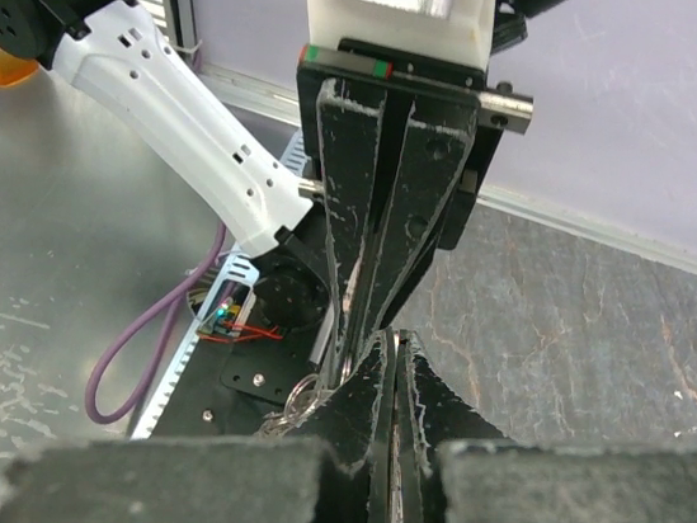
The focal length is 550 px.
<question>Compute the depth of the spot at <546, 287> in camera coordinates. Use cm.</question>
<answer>62.4 centimetres</answer>
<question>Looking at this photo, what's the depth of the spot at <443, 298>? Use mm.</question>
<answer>597 millimetres</answer>
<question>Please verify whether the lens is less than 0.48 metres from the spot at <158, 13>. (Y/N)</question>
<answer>N</answer>
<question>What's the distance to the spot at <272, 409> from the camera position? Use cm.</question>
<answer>50.5 centimetres</answer>
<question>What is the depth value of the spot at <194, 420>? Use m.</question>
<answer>0.488 metres</answer>
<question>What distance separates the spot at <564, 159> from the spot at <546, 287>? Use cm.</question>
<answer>18.2 centimetres</answer>
